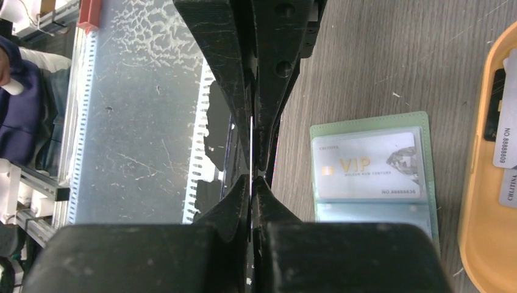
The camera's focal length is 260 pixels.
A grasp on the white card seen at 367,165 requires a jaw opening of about 5.7 centimetres.
